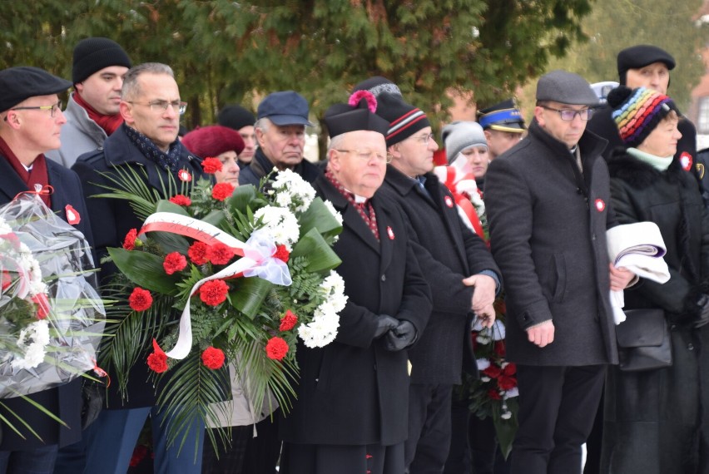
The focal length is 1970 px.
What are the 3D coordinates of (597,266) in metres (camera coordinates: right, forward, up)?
(1.25, 10.18, -0.15)

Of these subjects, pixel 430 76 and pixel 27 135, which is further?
pixel 430 76

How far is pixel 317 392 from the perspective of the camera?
342 inches

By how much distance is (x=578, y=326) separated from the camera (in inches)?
398

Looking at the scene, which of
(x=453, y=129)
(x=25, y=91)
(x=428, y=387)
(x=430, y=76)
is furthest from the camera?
(x=430, y=76)

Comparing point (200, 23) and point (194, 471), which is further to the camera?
point (200, 23)

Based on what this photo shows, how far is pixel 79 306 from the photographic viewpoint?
702cm

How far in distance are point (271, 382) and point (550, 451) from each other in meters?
2.64

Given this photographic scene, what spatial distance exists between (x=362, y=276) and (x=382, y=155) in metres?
0.61

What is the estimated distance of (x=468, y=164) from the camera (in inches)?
502

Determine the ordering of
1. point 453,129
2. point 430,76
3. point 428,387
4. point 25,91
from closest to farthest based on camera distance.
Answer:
point 25,91 < point 428,387 < point 453,129 < point 430,76

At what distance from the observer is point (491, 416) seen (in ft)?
38.5

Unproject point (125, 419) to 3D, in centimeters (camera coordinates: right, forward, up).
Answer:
(-100, 862, -80)

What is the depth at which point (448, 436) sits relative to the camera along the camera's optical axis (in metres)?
10.3

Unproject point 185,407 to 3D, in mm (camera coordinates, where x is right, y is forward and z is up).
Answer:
(-686, 8031, -697)

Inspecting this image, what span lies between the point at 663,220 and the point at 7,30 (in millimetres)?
9315

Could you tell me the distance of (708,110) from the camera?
53250mm

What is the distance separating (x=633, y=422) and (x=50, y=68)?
10.4 metres

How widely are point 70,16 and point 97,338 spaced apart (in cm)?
1201

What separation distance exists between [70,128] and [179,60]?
9330mm

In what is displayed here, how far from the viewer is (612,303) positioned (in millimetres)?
10445

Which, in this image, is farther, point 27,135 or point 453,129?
point 453,129

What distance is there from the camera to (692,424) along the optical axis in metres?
10.9
